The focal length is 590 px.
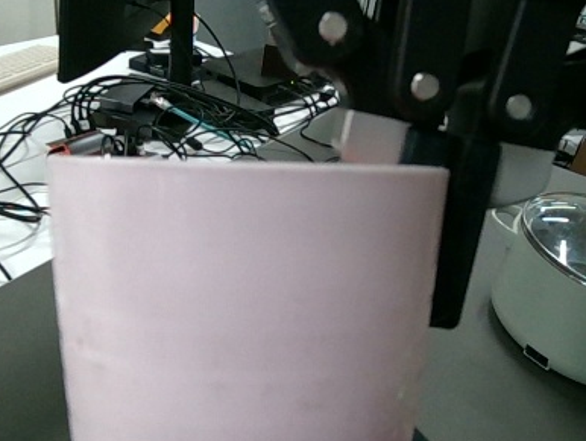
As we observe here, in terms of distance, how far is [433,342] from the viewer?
0.696 metres

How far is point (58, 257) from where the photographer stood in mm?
98

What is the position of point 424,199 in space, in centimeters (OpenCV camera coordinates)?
(2.1, -0.3, 9.5)

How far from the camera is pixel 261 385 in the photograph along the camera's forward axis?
87mm

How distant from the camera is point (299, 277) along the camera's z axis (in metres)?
0.084

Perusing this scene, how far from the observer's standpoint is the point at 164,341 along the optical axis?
86 millimetres

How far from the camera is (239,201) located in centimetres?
8.3

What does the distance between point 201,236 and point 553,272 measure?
2.044ft

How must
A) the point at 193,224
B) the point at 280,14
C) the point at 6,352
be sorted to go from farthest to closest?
the point at 6,352
the point at 280,14
the point at 193,224

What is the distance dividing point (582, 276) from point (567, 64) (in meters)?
0.557

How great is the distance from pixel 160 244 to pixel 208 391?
2.3 centimetres

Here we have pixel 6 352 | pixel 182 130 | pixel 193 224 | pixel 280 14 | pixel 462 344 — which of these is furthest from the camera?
pixel 182 130

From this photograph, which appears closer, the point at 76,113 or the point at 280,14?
the point at 280,14

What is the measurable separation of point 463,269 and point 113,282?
0.079m

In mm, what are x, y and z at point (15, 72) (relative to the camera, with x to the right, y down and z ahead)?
(-552, -295, 1168)

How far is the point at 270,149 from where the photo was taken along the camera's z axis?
3.437ft

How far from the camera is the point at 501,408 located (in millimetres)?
625

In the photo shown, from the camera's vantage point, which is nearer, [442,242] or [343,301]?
[343,301]

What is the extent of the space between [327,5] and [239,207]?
0.164 feet

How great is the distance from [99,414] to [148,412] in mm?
11

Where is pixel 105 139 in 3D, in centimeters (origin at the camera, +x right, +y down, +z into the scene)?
(-30.3, -13.1, 95.1)

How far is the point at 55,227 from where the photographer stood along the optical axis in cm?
9.9

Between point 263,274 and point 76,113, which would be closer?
point 263,274
